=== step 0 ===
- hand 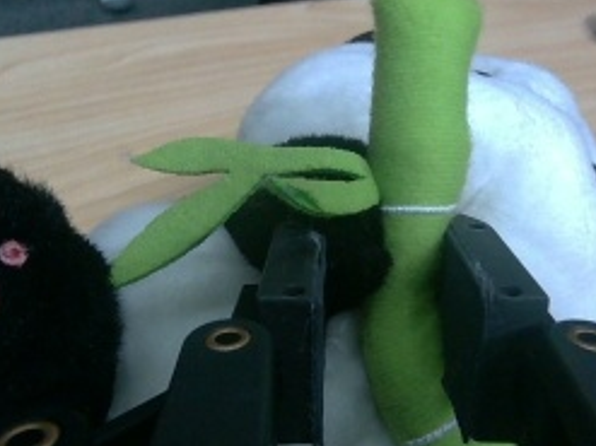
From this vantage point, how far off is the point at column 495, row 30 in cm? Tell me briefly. About 38.2 cm from the camera.
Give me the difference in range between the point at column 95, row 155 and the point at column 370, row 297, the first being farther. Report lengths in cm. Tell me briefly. 16.8 cm.
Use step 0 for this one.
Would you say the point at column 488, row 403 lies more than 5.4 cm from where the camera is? Yes
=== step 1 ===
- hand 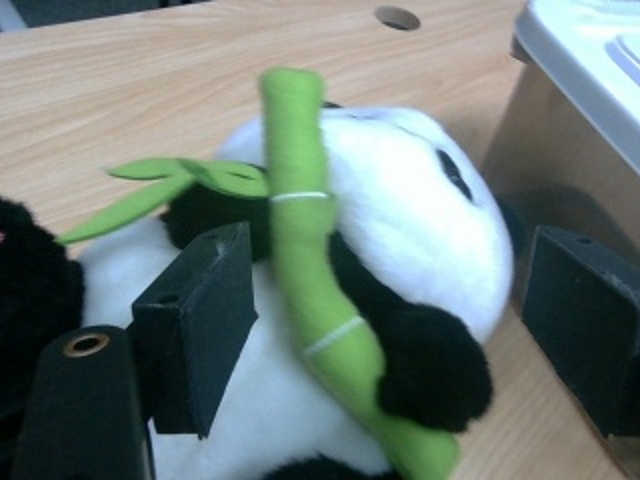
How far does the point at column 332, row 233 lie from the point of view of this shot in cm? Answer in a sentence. I'd say 14.6 cm.
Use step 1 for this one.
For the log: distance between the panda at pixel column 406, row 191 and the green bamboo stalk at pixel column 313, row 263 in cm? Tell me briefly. Estimated: 5.2 cm.
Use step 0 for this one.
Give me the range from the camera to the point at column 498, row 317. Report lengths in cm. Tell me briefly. Somewhere near 7.3 cm.
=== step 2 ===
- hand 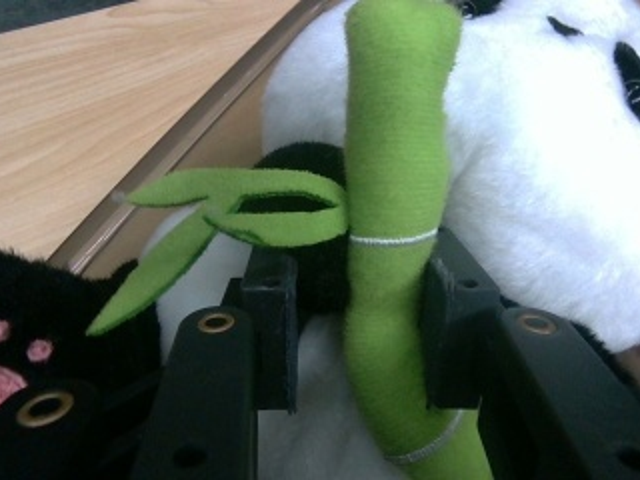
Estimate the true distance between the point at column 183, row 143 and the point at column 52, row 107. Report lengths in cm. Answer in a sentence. My estimate is 9.2 cm.
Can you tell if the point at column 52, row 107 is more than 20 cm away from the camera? Yes
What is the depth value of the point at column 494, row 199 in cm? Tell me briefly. 8.5 cm from the camera.
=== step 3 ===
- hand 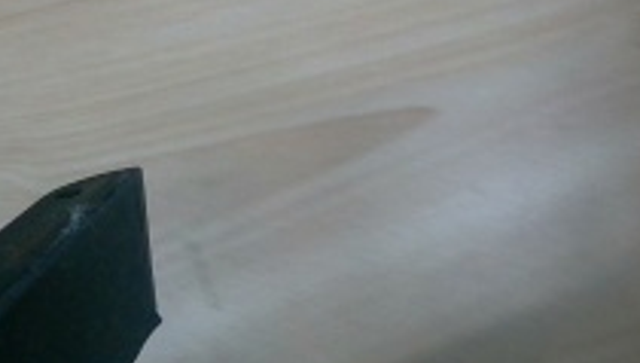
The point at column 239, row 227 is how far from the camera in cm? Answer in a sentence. It's about 13.9 cm away.
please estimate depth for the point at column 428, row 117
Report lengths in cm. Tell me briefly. Close to 15.6 cm.
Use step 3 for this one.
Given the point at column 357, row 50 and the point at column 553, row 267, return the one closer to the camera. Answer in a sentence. That would be the point at column 553, row 267.
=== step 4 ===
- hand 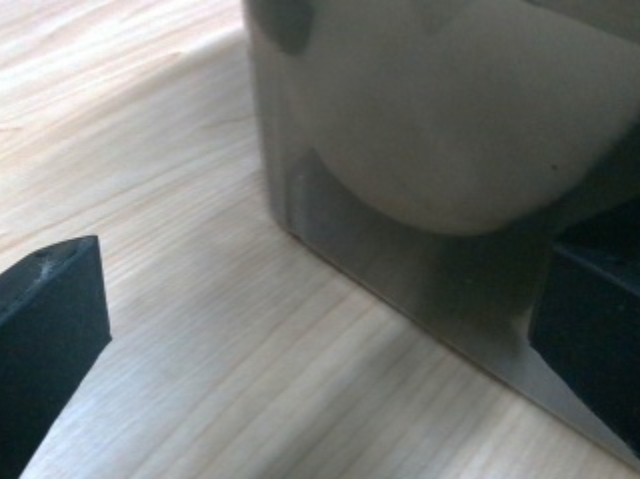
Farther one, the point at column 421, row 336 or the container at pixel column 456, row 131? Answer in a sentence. I'd go with the point at column 421, row 336.
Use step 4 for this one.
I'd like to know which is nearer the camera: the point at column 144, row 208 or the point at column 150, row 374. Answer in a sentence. That would be the point at column 150, row 374.
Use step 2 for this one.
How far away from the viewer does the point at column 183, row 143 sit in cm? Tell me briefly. Roughly 28.8 cm.
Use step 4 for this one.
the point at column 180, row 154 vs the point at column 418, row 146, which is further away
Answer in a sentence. The point at column 180, row 154 sits farther back.
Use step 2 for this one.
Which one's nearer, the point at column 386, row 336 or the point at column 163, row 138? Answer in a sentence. The point at column 386, row 336 is in front.
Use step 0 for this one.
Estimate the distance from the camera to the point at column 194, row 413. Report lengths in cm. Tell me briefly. Looks like 5.7 cm.
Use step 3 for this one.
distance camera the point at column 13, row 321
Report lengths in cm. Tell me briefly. About 6.9 cm.
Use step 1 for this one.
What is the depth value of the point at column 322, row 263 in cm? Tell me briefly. About 11.9 cm.
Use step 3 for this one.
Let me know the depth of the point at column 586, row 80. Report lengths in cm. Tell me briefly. Estimated at 16.5 cm.
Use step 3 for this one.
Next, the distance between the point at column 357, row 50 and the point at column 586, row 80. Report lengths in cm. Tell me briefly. About 5.9 cm.
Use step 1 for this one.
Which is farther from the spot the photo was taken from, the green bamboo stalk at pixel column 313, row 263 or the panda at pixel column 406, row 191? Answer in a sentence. The panda is further away.
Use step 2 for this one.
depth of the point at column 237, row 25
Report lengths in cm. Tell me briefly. Estimated at 34.6 cm.
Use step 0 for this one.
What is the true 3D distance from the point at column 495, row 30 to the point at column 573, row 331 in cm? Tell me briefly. Straight line: 36.7 cm.
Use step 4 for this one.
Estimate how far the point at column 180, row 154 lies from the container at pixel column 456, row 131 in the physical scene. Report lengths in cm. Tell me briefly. Looks like 13.2 cm.
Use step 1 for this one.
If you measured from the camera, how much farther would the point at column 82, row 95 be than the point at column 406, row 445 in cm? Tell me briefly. Roughly 20.3 cm farther from the camera.
